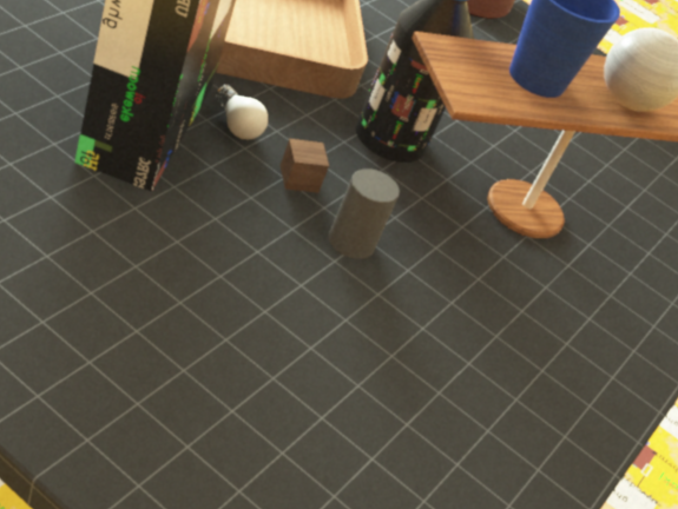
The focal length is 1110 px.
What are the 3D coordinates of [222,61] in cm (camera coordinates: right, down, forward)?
(-10.6, -17.6, 101.4)

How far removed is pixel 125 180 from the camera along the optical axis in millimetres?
875

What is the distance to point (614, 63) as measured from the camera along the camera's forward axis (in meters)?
0.884

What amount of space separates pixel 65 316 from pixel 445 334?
0.289 meters

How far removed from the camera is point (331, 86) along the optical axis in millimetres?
1042

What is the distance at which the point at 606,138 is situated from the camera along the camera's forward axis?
1.151 m

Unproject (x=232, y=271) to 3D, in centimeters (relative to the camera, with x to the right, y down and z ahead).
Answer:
(-8.0, 1.3, 84.1)

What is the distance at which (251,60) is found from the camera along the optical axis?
1016mm

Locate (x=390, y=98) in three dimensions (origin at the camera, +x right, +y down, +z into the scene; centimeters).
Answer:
(4.5, -13.6, 96.9)

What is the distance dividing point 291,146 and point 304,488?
0.319 metres

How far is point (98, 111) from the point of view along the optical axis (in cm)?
83.8

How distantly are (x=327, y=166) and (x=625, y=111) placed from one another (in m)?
0.249

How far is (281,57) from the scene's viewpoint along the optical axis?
1.015 meters

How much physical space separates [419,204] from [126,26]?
31.1 cm

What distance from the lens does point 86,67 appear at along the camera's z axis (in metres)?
0.968

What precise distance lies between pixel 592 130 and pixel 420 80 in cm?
15.6

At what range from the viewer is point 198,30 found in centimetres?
80.4
